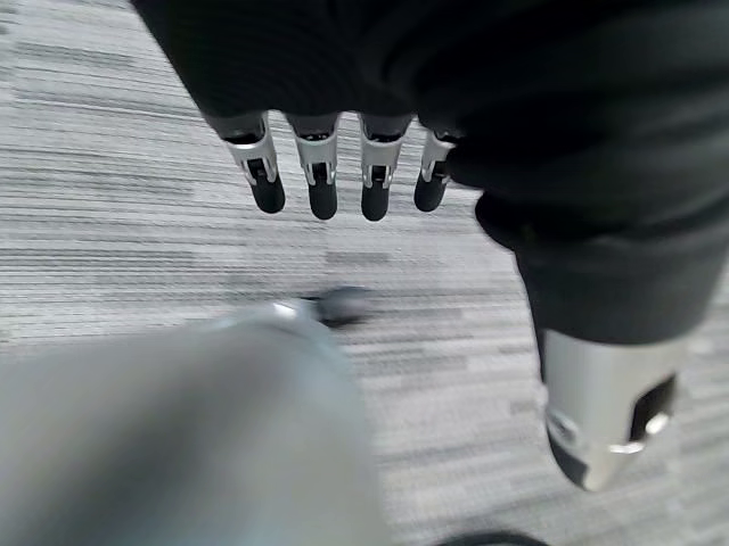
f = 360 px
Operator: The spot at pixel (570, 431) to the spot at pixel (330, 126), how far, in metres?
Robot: 0.129
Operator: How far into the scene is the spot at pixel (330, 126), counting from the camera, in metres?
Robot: 0.135
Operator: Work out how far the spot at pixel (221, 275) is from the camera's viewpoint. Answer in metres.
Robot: 0.594
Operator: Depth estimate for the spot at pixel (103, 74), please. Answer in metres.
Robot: 0.565
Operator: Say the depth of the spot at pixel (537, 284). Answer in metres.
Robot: 0.075
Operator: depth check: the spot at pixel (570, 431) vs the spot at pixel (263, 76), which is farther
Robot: spot at pixel (570, 431)
